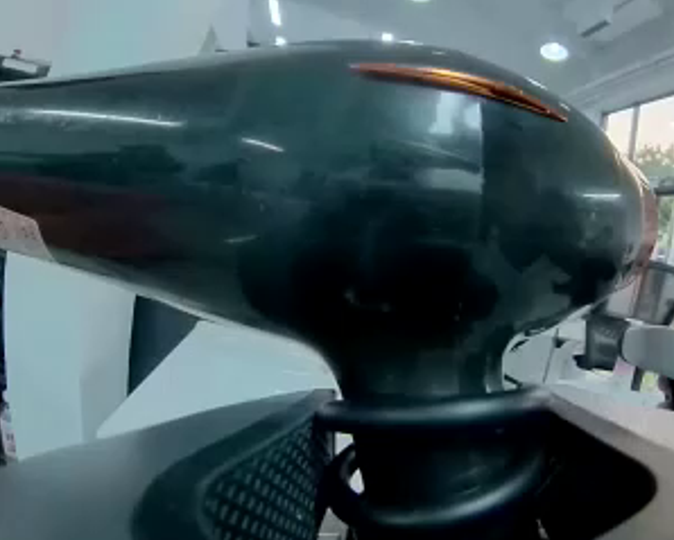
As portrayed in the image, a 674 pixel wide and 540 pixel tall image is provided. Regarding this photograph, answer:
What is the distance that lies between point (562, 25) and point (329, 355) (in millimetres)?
6698

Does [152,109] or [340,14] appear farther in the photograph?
[340,14]

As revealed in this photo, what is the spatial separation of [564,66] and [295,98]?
287.65 inches

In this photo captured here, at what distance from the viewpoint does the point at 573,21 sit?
3750 millimetres

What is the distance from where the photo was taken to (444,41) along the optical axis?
5.378m

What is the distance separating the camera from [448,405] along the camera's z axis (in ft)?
0.263

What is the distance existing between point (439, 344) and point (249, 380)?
70.2cm

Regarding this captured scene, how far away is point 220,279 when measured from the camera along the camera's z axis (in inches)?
3.42

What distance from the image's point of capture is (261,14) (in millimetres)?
5270

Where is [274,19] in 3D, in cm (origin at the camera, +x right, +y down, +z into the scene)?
(-140.4, -454.3, 545.9)

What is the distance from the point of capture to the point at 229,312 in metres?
0.096

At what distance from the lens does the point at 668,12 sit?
252.8 cm

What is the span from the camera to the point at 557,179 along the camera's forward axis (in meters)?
0.068

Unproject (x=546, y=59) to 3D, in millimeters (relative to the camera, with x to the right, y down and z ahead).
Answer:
(3780, -3955, 4798)

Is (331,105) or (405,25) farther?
(405,25)

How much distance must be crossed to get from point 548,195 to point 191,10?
3.135 ft

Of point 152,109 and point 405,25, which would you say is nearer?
point 152,109

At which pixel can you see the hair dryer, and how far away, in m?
(274, 188), 0.074 m
